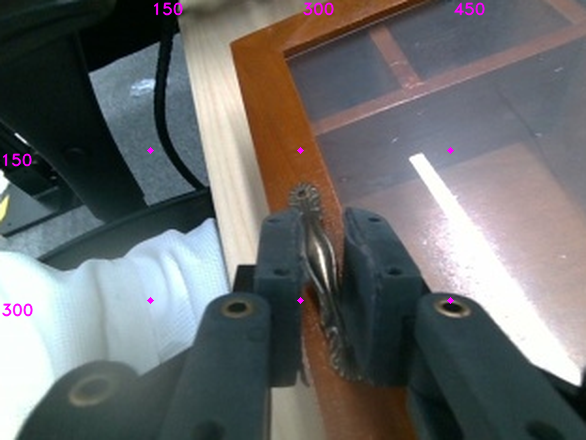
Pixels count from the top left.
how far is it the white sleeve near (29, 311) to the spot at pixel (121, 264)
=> 3.2 inches
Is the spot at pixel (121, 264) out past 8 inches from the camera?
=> yes
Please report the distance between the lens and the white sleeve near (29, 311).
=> 9.5 inches
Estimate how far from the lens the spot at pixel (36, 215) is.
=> 52.2 inches
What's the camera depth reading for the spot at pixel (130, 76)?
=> 64.9 inches
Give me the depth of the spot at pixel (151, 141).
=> 54.4 inches
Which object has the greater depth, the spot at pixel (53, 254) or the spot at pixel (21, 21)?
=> the spot at pixel (53, 254)
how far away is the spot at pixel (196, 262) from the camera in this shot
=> 11.5 inches
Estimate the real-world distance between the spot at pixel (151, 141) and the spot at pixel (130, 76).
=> 17.9 inches
